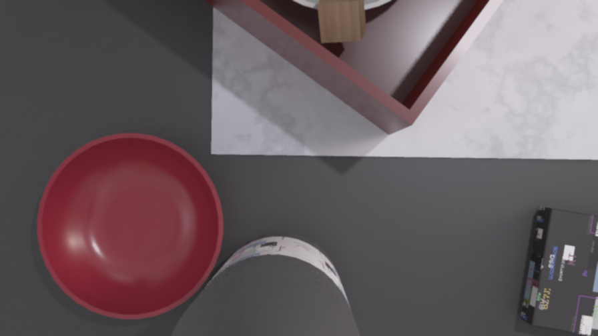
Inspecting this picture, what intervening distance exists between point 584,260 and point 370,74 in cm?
19.5

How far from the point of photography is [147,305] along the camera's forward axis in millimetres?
552

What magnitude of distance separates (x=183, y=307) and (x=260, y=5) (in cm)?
23.6

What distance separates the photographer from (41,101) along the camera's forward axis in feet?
1.902

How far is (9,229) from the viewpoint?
57.9 centimetres

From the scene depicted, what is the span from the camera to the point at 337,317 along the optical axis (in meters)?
0.339

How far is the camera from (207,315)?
1.090ft

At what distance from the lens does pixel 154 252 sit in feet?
1.886

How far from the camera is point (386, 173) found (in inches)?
22.79

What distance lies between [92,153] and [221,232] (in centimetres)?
10.5

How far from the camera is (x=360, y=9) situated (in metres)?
0.506

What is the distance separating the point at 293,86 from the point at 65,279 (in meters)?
0.207

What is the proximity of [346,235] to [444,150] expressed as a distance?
0.093 metres

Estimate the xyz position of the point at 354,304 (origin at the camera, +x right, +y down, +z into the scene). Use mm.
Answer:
(40, 98, 578)

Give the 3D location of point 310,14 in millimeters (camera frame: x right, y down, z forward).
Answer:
(8, -110, 574)

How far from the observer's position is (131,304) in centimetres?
55.5

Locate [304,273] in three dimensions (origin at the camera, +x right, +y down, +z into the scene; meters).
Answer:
(0.003, 0.049, 0.369)

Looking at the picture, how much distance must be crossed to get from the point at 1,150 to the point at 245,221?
0.600 ft
